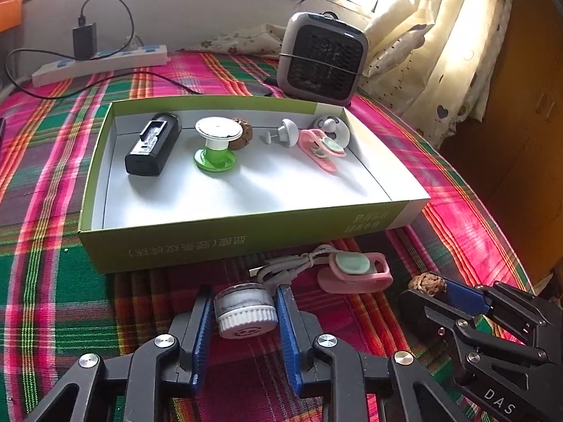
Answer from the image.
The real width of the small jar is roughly 2.6 centimeters.
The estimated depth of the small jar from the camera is 10.2 centimeters.
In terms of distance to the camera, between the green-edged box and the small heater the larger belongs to the small heater.
